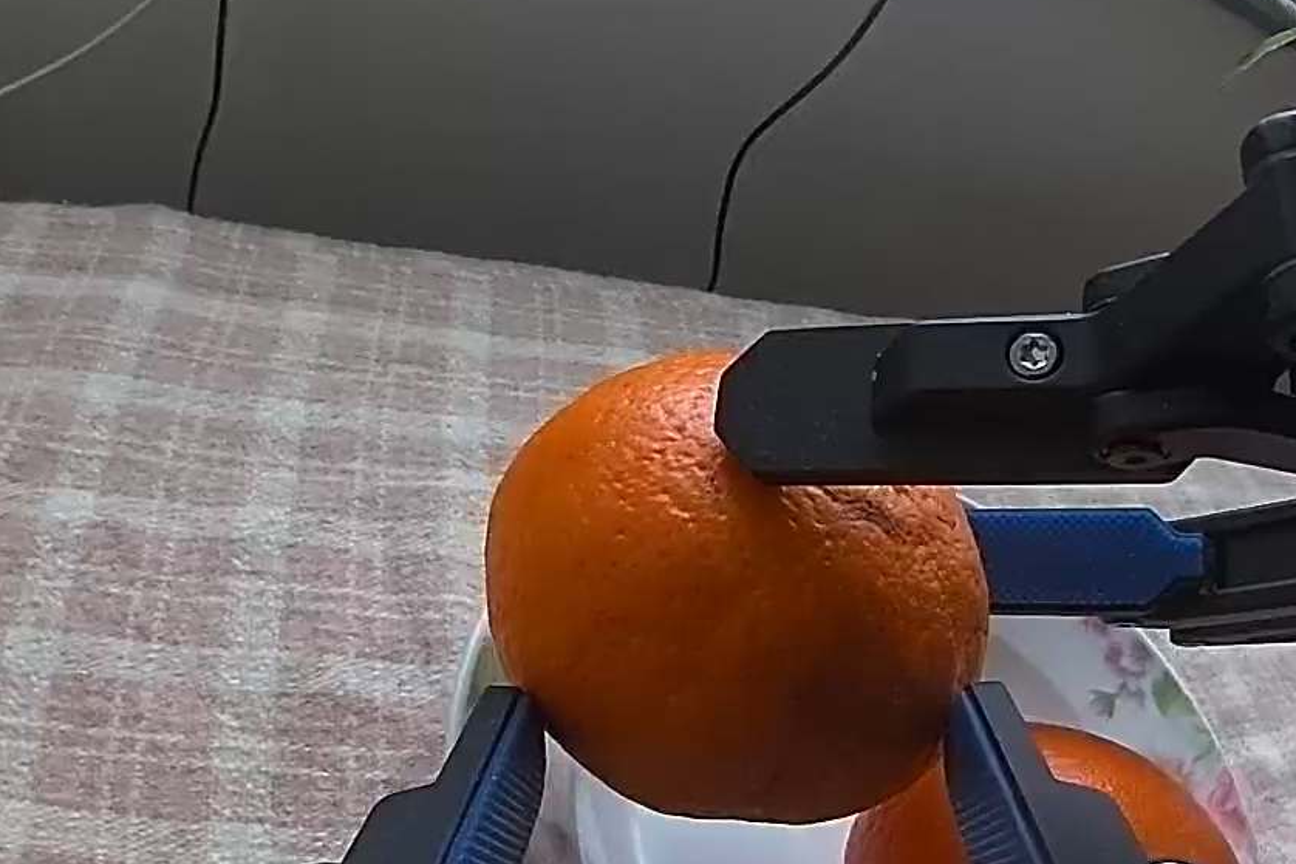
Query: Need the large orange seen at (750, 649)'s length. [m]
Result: About 0.065 metres
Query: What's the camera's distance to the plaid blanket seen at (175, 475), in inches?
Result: About 7.6 inches
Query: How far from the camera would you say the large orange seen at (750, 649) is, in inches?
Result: About 4.2 inches
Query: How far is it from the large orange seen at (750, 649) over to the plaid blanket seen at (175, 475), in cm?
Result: About 16.0 centimetres
